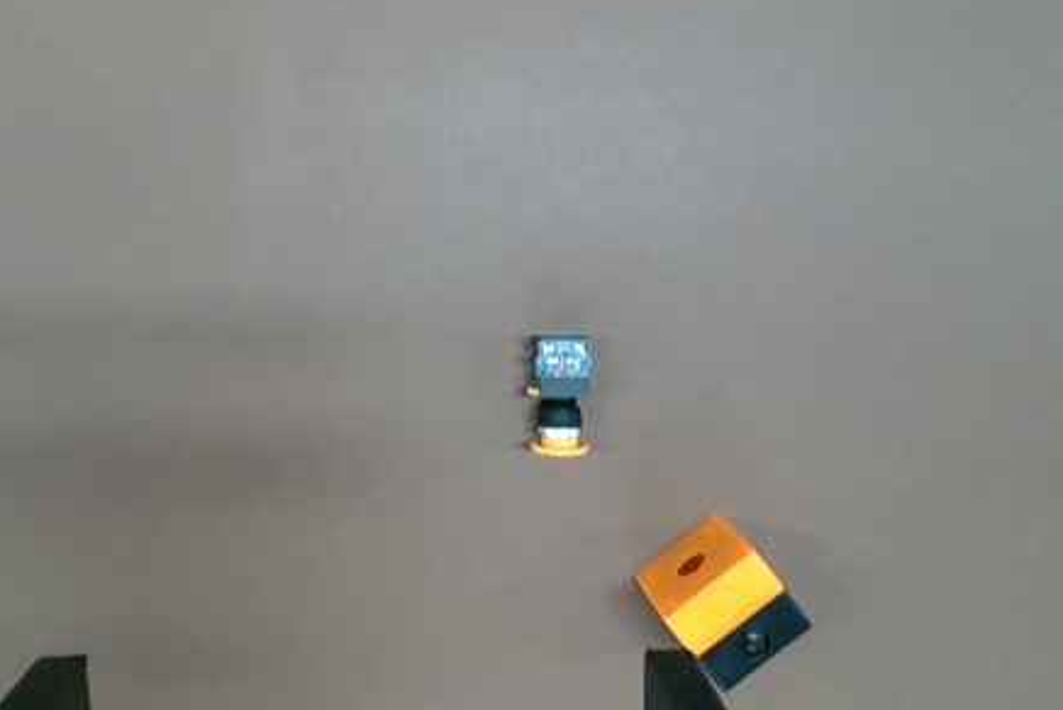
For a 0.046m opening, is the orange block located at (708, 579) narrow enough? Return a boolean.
False
